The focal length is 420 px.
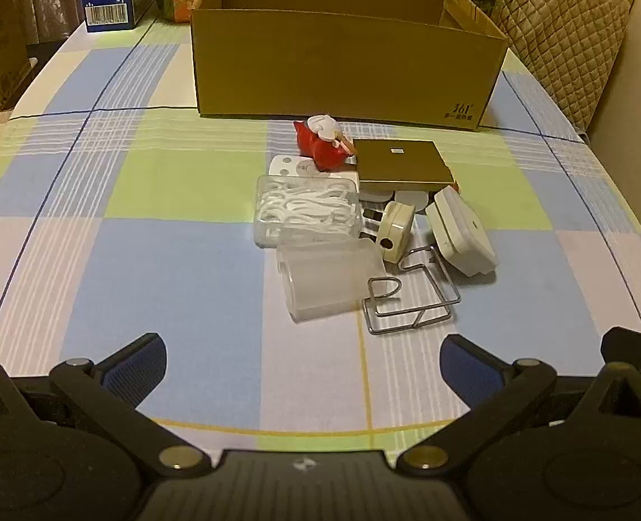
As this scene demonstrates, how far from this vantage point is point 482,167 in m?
0.430

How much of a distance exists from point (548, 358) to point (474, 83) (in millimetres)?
299

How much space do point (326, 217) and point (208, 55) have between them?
0.676ft

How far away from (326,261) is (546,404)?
24.8 centimetres

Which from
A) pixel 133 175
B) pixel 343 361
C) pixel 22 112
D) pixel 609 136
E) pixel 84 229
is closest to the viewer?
pixel 343 361

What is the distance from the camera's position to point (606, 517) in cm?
4.1

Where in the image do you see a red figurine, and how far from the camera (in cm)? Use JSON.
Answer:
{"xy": [323, 144], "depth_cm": 35.6}

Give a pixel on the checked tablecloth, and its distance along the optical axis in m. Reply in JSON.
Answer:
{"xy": [146, 228], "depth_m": 0.330}

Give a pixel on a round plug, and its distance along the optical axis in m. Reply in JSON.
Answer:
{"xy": [395, 231], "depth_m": 0.303}

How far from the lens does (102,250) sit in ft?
1.019

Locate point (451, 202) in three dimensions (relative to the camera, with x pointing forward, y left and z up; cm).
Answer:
(31.2, -10.2, 4.4)

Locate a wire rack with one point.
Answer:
(412, 298)

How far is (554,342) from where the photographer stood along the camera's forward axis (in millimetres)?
306

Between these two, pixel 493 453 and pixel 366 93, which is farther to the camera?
pixel 366 93

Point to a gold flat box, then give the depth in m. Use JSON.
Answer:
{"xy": [404, 161], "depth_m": 0.377}

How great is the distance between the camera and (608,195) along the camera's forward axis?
435 mm

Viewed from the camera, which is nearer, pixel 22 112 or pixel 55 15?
pixel 22 112

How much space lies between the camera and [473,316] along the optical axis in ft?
1.033

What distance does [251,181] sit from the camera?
37.8 cm

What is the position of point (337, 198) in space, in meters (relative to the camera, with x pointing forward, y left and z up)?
(0.341, -0.014, 0.051)

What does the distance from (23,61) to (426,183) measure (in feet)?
4.488

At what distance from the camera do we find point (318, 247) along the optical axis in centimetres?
32.9

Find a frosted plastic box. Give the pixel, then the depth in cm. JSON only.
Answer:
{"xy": [328, 284], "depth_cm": 31.2}
